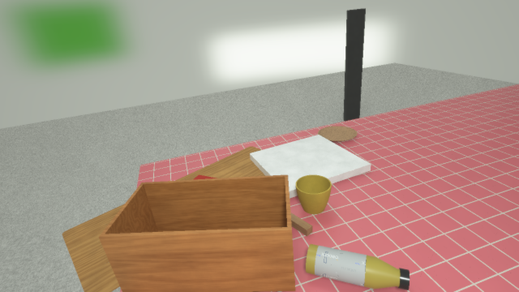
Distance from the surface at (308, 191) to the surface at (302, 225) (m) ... 0.114
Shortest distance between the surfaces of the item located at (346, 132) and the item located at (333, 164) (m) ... 0.009
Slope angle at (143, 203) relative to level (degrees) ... 90
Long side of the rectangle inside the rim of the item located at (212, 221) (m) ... 0.284
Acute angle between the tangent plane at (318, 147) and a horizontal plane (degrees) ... 0
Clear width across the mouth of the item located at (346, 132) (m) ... 0.128
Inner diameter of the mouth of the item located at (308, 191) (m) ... 0.074
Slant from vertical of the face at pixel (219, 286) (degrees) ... 0
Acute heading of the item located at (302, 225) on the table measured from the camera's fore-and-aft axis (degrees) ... 37
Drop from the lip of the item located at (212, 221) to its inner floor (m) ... 0.122
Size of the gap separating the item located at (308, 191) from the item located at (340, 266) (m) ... 0.115
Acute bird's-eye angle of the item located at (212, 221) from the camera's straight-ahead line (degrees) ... 84
